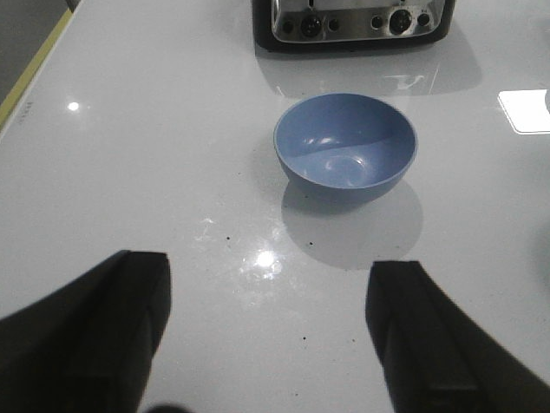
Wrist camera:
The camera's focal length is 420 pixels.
<question>Is the spot at pixel (100, 389) nearer to the point the photo was taken from than the spot at pixel (152, 226)? Yes or no?</question>
<answer>yes</answer>
<question>Tell me if the spot at pixel (147, 213) is nearer to the camera than 30cm. Yes or no?</question>
<answer>no</answer>
<question>Of the spot at pixel (379, 12) and the spot at pixel (491, 393), which one is farther from the camera?</question>
<answer>the spot at pixel (379, 12)</answer>
<question>From the camera, how far is the spot at pixel (55, 143)?</question>
<answer>approx. 49.7cm</answer>
<question>distance the spot at pixel (379, 12) and the spot at pixel (491, 393)</question>
<answer>approx. 55.0cm</answer>
<question>distance from the spot at pixel (173, 77) to the spot at pixel (55, 143)?</question>
<answer>approx. 17.2cm</answer>
